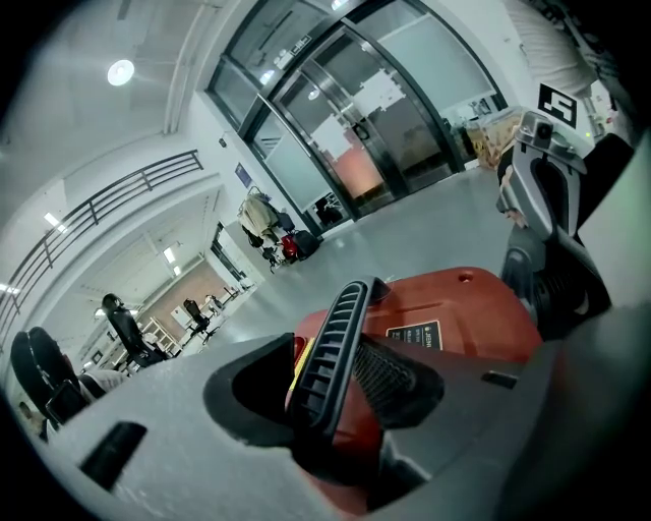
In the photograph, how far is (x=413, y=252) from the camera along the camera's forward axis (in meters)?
0.93

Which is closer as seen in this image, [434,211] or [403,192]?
[434,211]

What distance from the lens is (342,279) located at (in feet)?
4.10

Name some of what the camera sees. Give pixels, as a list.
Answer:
- black ribbed handle [331,345]

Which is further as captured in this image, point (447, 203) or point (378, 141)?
point (378, 141)

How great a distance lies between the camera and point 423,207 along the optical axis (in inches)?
54.31

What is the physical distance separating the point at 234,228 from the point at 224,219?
3.422 feet

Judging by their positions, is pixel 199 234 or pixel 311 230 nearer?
pixel 311 230

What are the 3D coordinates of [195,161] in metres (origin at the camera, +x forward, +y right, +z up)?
(2.808, -3.293, 2.499)

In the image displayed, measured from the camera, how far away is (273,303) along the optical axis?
5.915 feet

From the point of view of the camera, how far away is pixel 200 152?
9.037 feet

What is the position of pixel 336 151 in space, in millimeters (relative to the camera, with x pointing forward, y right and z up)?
(2030, 163, 1632)

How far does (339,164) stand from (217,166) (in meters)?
2.90

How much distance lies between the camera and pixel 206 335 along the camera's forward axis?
3.41 metres

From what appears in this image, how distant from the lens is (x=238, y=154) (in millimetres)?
2403

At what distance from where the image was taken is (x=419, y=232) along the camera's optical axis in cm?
107.8

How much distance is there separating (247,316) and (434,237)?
2385mm

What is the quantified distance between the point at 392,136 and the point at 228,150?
3027 millimetres
